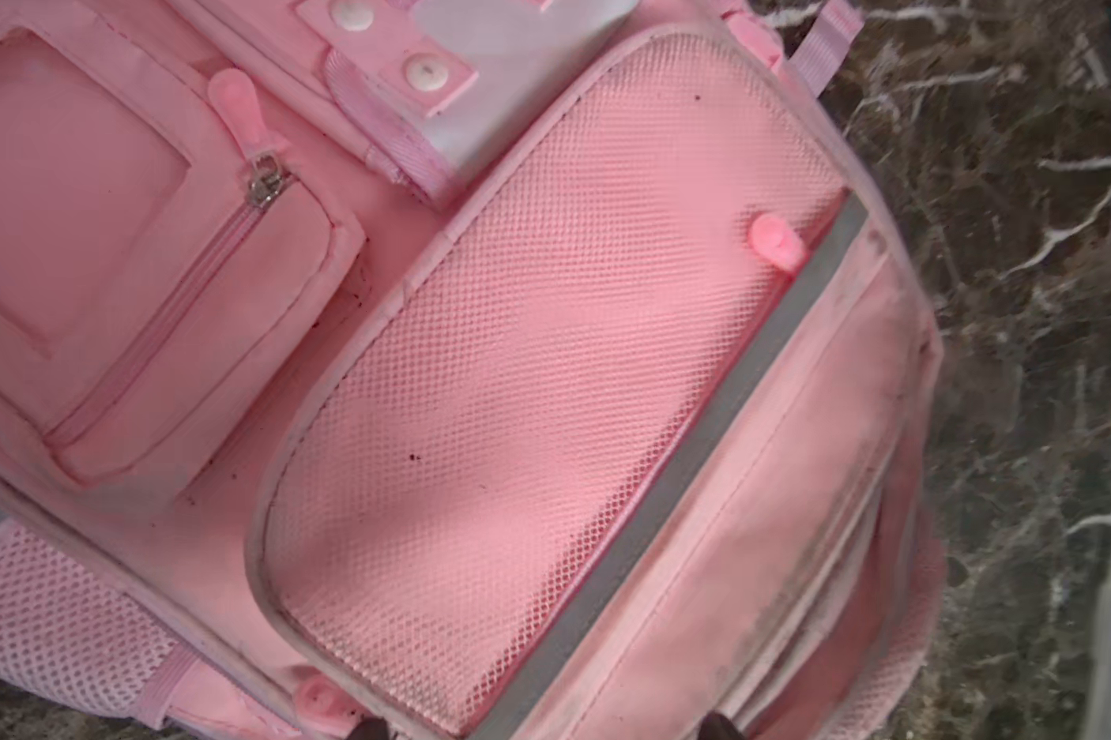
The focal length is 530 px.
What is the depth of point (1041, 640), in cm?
32.1
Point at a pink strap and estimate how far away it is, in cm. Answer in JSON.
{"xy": [825, 46], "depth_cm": 31.2}
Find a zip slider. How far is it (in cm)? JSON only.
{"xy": [230, 89], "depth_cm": 16.6}
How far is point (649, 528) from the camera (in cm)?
16.2
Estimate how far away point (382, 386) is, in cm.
14.8
